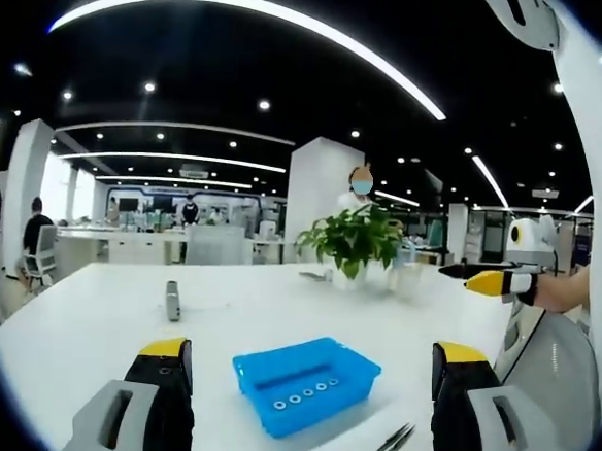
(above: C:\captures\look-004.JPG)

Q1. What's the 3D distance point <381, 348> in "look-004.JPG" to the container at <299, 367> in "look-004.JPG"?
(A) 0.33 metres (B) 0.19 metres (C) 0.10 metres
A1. B

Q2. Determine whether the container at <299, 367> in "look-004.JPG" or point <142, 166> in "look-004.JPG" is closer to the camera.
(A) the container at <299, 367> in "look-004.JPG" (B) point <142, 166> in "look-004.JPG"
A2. A

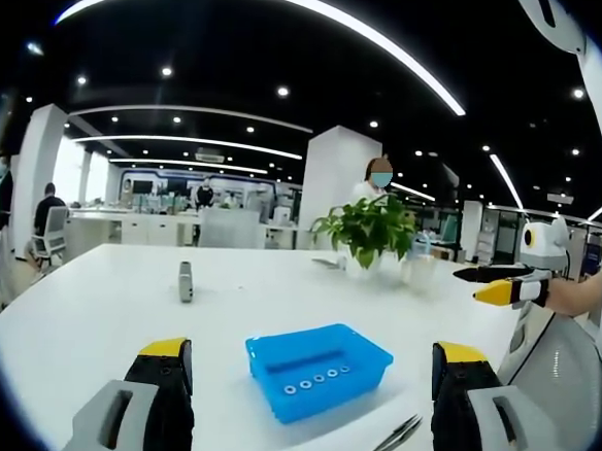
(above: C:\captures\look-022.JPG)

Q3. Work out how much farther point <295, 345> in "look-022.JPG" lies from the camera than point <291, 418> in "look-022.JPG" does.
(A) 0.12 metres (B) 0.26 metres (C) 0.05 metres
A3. A

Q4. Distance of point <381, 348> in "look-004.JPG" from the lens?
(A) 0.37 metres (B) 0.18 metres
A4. A

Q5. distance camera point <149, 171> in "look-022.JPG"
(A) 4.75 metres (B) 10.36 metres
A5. A

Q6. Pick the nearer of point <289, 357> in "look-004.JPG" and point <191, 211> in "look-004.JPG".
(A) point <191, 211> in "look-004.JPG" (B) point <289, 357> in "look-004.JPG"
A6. B

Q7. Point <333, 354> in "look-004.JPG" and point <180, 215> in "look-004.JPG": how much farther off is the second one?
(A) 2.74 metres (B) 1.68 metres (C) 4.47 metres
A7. C

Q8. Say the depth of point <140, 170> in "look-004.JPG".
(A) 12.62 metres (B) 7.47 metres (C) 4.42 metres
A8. C

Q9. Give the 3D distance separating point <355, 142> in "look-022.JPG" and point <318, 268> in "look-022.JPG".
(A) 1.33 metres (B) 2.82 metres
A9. B

